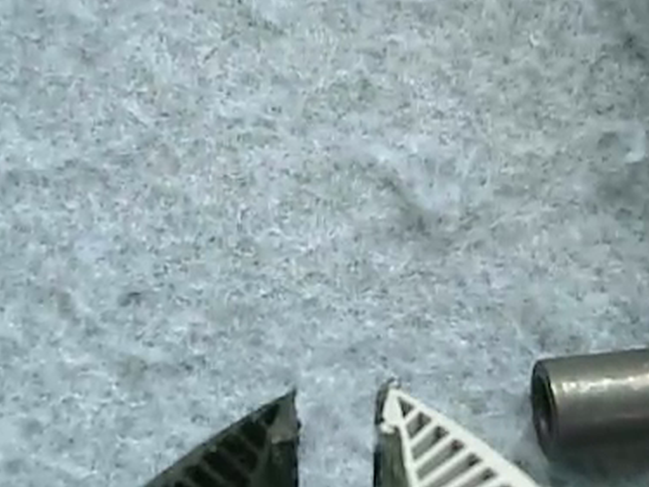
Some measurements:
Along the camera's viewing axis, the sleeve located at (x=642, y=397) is thirteen centimetres out.
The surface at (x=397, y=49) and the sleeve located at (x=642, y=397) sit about eight centimetres from each other.
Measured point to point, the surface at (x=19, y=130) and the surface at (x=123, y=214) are three centimetres apart.
